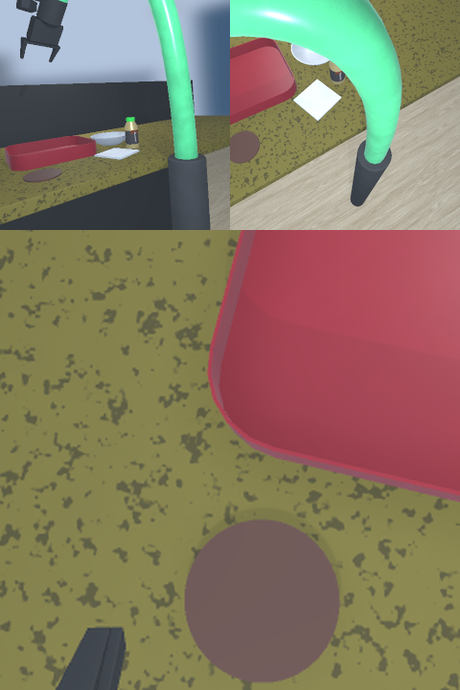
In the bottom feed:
From the lens, pixel <27, 546> is about 43 centimeters away.
The coaster at <262, 602> sits 41 centimeters from the camera.
In camera coordinates, pixel <352, 435> has a depth of 41 centimeters.
Pixel <58, 345> is at a depth of 44 centimeters.
The distance from the camera to pixel <98, 583> is 43 centimeters.
From the lens, pixel <388, 237> is about 42 centimeters away.
Pixel <445, 660> is at a depth of 40 centimeters.
